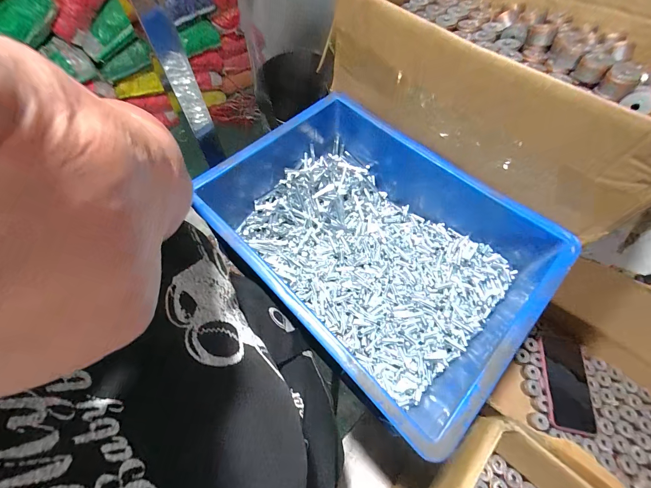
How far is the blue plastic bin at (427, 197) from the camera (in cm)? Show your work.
Endpoints: (203, 172), (508, 365)
Actual size ≈ 51.9 cm
Size in pixels = √((508 - 203)² + (365 - 172)²) = 361 px
Focal length ≈ 290 px
Distance = focal length × actual size / size in pixels = 290 × 51.9 / 361 = 41.7 cm
